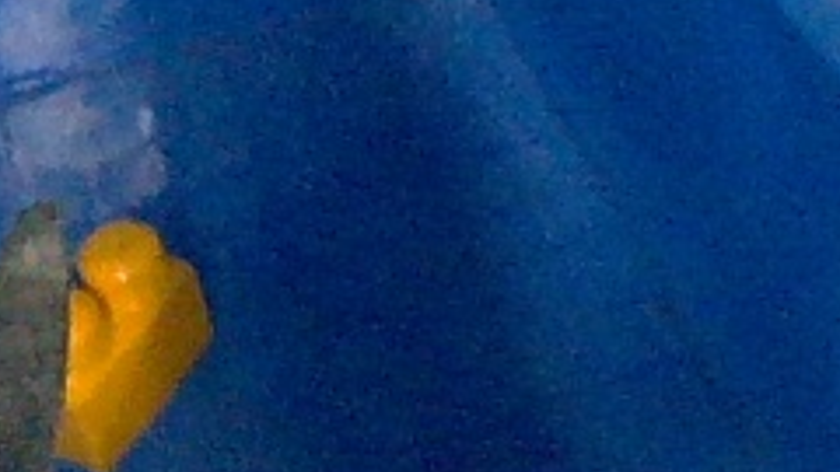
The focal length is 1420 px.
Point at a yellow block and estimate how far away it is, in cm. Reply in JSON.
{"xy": [138, 298], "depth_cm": 46.3}
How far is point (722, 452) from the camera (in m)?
0.451
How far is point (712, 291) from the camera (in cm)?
45.8
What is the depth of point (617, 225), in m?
0.534
